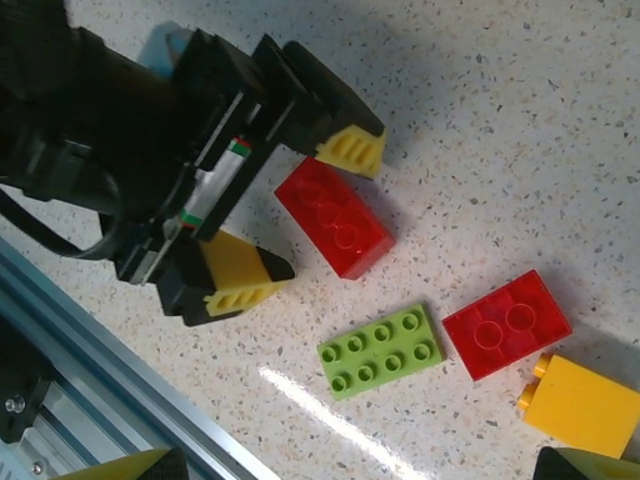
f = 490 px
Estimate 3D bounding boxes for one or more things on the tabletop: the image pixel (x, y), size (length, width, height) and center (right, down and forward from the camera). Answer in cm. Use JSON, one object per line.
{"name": "green toy brick", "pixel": [403, 343], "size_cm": [6.3, 3.1, 1.5], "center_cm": [3.1, 5.8, 24.9]}

